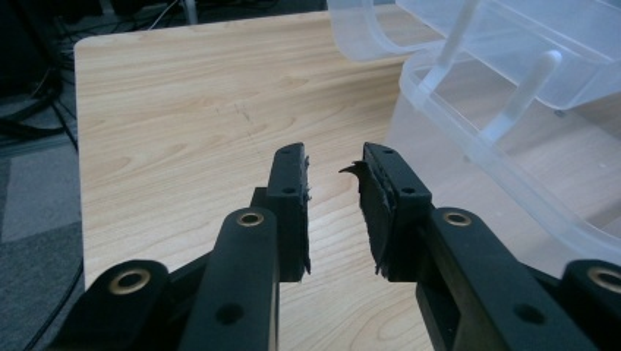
For pixel (314,88) and pixel (280,225), how much farther from the camera is the first? No need to be exact.
Answer: 306mm
Check: pixel (416,190) nearer than 120mm to camera? Return a boolean.
Answer: true
From where this photo was taken, how far away is pixel (233,114)? No need to be exact.
Answer: 342mm
Can you see whether pixel (94,154) or pixel (265,252) is farther from the camera?
Answer: pixel (94,154)
Depth reading at pixel (279,167)? No need to be exact.
Answer: 96mm
Pixel (94,154) from pixel (416,190), distance? No need to be exact.
Answer: 307mm
